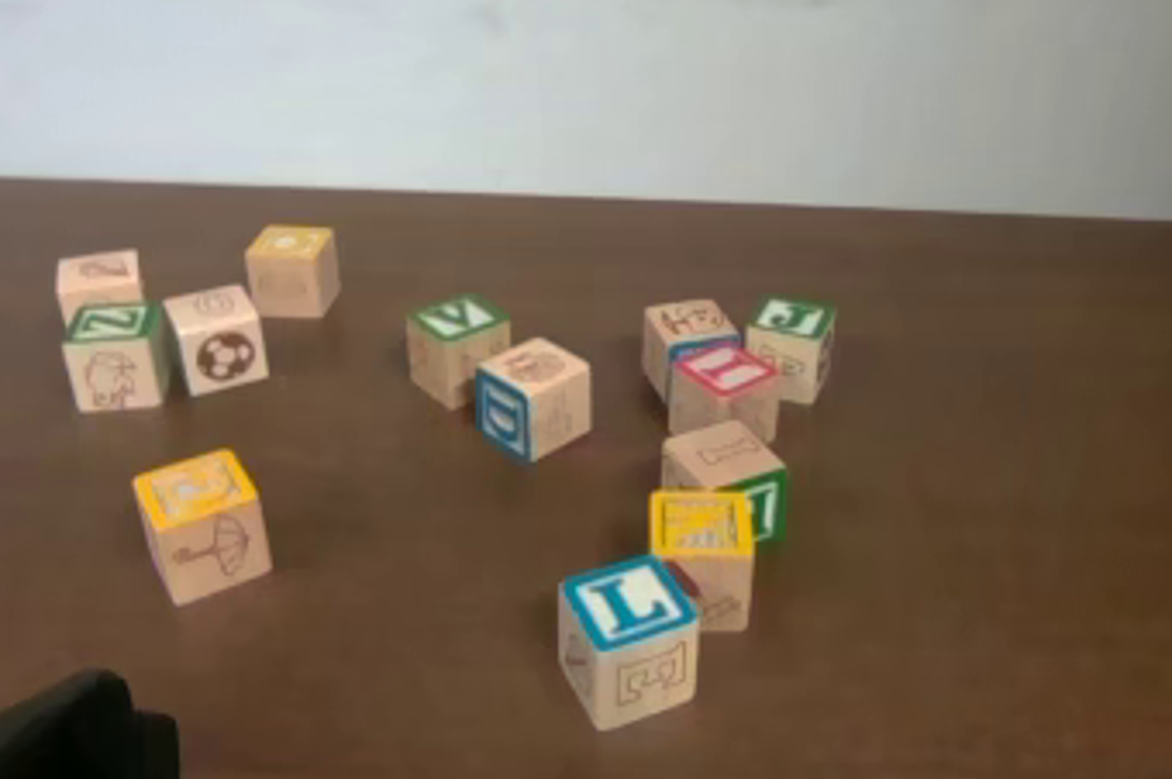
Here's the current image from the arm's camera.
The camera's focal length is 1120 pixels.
Does the blue-faced cube at (x=532, y=380) come in narrower than 3 in? True or false? True
With respect to the stray cube at (x=629, y=639), does the blue-faced cube at (x=532, y=380) appear down or up in the frame? up
In terms of width, is the stray cube at (x=629, y=639) smaller than 0.9 in? True or false? False
